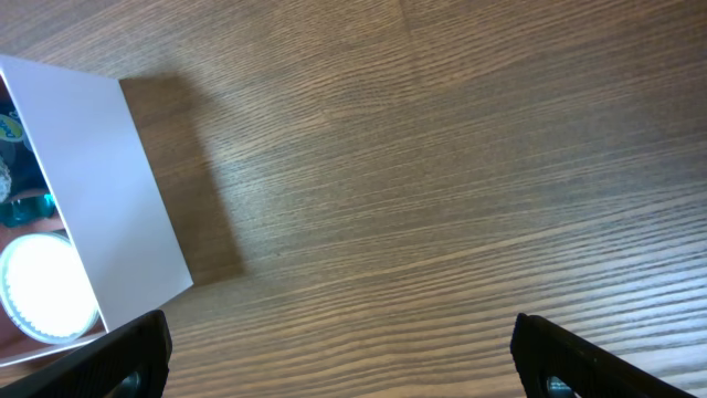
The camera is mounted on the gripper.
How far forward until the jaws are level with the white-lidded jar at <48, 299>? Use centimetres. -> Approximately 12.4 cm.
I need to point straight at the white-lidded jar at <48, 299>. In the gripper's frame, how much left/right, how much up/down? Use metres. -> Left: 0.214 m and down: 0.097 m.
